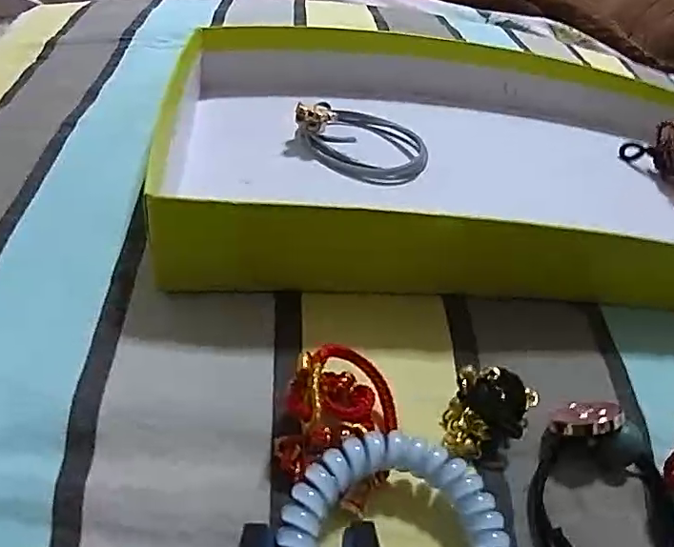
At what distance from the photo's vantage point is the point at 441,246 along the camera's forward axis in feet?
0.546

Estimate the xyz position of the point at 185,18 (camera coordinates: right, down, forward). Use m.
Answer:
(-0.094, -0.170, 0.349)

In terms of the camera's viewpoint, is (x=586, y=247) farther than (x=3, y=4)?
No

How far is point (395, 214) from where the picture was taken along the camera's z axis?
157 millimetres

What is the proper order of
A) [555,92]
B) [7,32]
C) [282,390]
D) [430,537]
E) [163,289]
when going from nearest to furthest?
[430,537] → [282,390] → [163,289] → [555,92] → [7,32]

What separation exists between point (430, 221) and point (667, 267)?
8.9 cm

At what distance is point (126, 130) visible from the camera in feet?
0.792

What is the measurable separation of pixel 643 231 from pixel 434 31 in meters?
0.205

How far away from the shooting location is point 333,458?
4.83 inches

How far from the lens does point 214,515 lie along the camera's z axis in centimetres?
12.1

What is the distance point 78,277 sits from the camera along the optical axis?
0.172 metres

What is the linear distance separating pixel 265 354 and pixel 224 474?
1.49 inches

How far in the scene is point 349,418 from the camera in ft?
0.440

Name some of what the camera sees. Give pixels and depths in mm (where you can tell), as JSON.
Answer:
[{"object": "red knot tie", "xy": [337, 401]}, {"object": "light blue spiral hair tie", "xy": [465, 496]}, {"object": "black-gold tie", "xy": [491, 411]}, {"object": "round charm", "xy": [584, 496], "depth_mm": 135}, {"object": "lime-green box", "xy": [409, 253], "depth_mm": 168}, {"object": "grey hair tie", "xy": [362, 140]}]

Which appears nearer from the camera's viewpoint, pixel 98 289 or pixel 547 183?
pixel 98 289

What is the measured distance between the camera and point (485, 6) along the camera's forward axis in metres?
0.608

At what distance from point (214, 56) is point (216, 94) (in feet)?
0.063

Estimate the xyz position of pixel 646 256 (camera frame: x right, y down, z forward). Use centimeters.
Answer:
(10.1, -1.0, 17.4)
